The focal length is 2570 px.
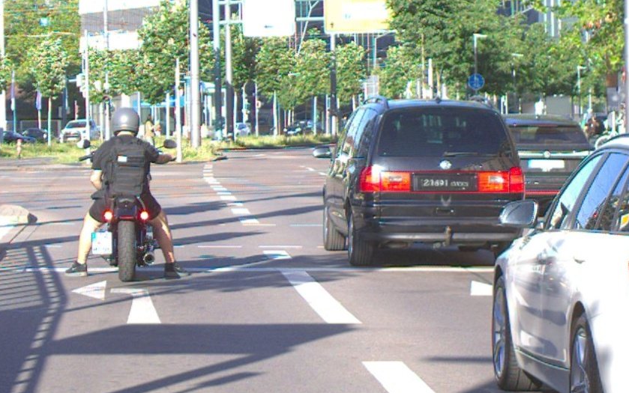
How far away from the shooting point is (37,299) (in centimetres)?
2153

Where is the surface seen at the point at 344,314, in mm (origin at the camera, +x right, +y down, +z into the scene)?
(236, 916, 20224)

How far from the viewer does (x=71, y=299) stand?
2158 centimetres

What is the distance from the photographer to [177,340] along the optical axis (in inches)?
697

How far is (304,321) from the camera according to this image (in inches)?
765

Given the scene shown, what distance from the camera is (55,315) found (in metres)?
19.9

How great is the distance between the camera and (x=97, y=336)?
18126 millimetres

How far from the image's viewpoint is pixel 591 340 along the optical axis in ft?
38.9

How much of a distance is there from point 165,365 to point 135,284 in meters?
7.67

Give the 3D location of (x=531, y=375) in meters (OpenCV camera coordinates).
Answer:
(1.18, 0.97, 14.08)

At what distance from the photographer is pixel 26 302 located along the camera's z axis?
2136 centimetres

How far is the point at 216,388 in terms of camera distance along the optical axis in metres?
14.8

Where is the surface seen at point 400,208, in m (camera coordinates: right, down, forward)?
(0.84, 0.12, 25.30)
